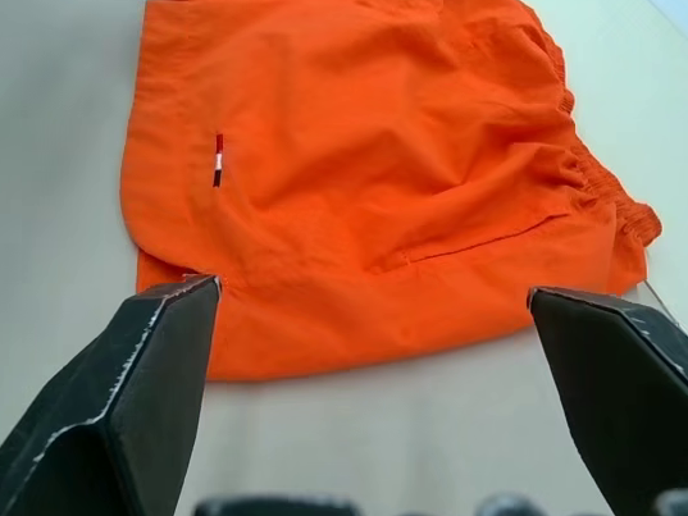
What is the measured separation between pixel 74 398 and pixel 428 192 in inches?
9.78

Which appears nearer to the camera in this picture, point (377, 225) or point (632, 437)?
point (632, 437)

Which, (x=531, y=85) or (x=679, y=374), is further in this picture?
(x=531, y=85)

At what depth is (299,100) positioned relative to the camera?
0.981 ft

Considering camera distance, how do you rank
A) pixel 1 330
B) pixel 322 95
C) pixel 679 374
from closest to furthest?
pixel 679 374 < pixel 1 330 < pixel 322 95

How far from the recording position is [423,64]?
33.8cm

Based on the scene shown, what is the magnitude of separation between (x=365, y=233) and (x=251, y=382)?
9.5cm

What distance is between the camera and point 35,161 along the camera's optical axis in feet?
0.894

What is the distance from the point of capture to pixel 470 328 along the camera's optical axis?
247 millimetres

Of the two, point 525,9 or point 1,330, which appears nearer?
point 1,330

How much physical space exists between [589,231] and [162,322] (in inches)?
10.57

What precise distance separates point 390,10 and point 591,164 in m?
0.172

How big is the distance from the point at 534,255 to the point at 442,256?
51 millimetres

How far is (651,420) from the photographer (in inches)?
2.59

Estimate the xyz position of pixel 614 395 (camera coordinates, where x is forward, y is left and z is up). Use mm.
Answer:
(73, -40, -20)

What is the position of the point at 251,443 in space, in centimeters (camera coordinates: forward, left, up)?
(21.0, 3.9, -7.8)

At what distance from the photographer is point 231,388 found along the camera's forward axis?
0.218 metres

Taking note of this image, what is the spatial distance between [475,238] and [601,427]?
204 millimetres

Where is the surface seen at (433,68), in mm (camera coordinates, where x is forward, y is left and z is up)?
(339, -60, 127)

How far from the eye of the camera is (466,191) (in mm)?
282

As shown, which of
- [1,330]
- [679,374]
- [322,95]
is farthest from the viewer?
[322,95]

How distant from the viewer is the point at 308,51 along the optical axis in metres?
0.315

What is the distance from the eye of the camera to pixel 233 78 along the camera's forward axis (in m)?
0.307
